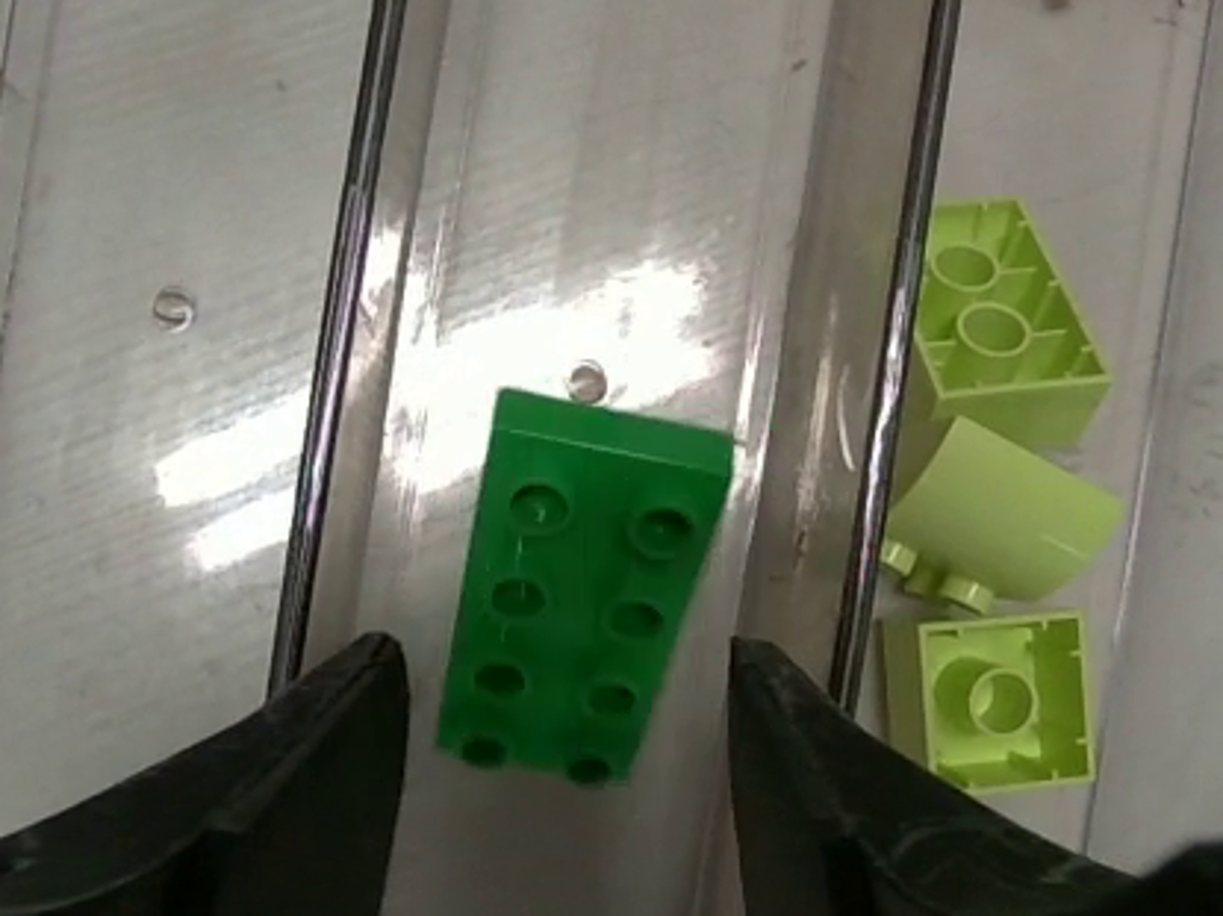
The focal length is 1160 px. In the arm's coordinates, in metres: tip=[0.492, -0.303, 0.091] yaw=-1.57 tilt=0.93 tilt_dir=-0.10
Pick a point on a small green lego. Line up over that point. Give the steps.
Small green lego: at (599, 502)
Where the gripper would land: (562, 663)
Offset right in the picture: about 0.003 m
Offset up in the picture: about 0.021 m
Picture right, in the arm's axes = (cos(yaw), sin(yaw)) = (cos(-1.57), sin(-1.57)) = (0.001, -1.000)
Picture up, in the arm's axes = (-sin(yaw), cos(yaw)) = (1.000, 0.001)
Move = offset right * picture right + offset up * picture up = 0.003 * (0.001, -1.000) + 0.021 * (1.000, 0.001) = (0.021, -0.003) m
Target = tip + move = (0.492, -0.303) + (0.021, -0.003) = (0.513, -0.306) m
Distance to move = sqrt(0.021^2 + (-0.003)^2) = 0.021 m
Lined up to begin with (within 0.02 m)? 0.021 >= 0.02, so no
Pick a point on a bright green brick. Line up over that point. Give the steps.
Bright green brick: at (1012, 354)
Where the gripper would land: (562, 663)
Offset right in the picture: about 0.081 m
Offset up in the picture: about 0.050 m
Picture right, in the arm's axes = (cos(yaw), sin(yaw)) = (cos(-1.57), sin(-1.57)) = (0.001, -1.000)
Picture up, in the arm's axes = (-sin(yaw), cos(yaw)) = (1.000, 0.001)
Move = offset right * picture right + offset up * picture up = 0.081 * (0.001, -1.000) + 0.050 * (1.000, 0.001) = (0.050, -0.081) m
Target = tip + move = (0.492, -0.303) + (0.050, -0.081) = (0.542, -0.384) m
Distance to move = sqrt(0.050^2 + (-0.081)^2) = 0.095 m
Lined up to begin with (within 0.02 m)? 0.095 >= 0.02, so no
